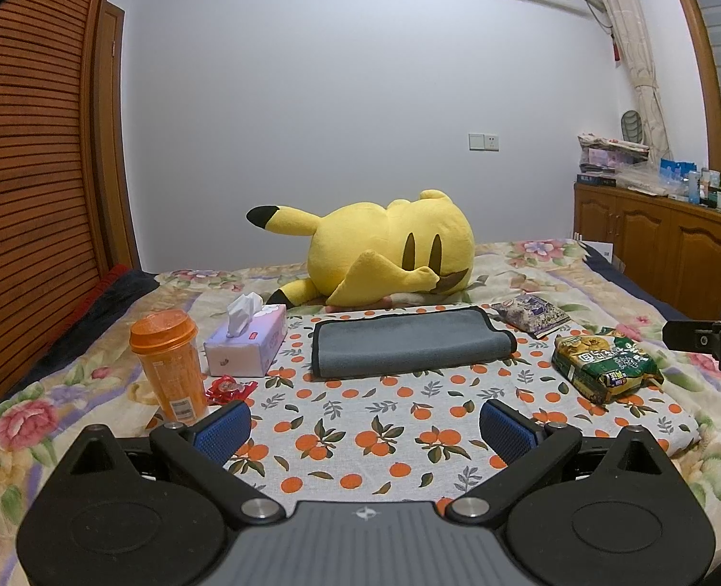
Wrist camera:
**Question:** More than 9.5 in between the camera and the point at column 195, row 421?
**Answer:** yes

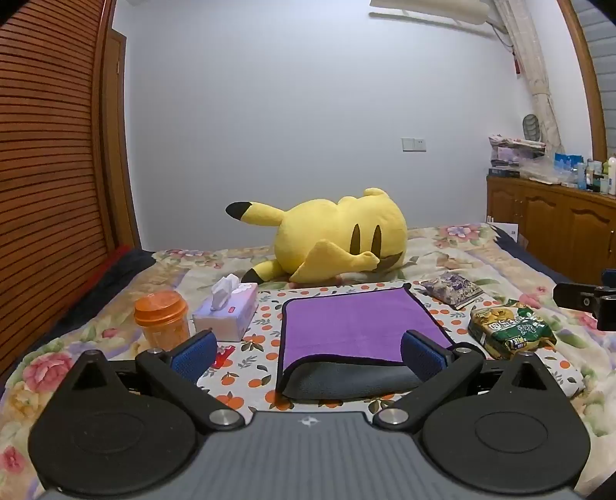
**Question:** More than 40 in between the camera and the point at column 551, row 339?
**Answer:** no

